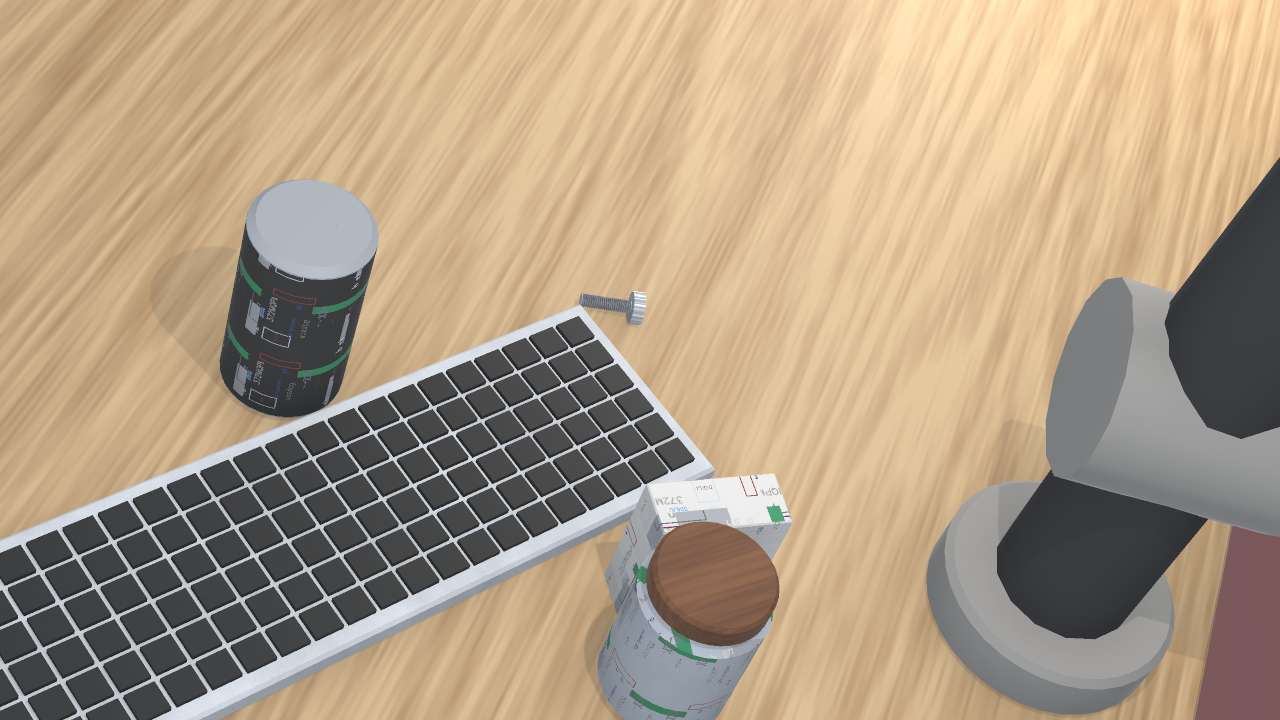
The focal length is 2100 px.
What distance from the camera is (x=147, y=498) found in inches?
40.98

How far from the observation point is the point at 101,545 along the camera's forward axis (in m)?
1.02

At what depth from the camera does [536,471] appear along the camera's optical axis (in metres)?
1.12

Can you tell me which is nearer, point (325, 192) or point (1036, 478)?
point (325, 192)

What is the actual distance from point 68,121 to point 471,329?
0.861 ft

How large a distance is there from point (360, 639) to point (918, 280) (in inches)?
18.14

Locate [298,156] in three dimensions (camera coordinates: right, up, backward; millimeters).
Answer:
(-201, 120, -1237)

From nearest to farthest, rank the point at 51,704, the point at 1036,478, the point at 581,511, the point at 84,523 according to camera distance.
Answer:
the point at 51,704 < the point at 84,523 < the point at 581,511 < the point at 1036,478

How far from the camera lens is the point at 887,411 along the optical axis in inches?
48.62

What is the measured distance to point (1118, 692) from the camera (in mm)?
1120

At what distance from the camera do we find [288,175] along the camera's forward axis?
122.5 centimetres

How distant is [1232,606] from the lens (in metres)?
2.42

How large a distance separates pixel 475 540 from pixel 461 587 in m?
0.03

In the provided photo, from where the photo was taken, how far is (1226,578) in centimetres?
245.0

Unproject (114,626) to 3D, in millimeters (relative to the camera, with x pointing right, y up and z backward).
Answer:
(-248, -126, -992)

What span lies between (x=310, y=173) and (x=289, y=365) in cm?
19.2

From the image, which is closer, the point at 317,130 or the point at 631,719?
the point at 631,719
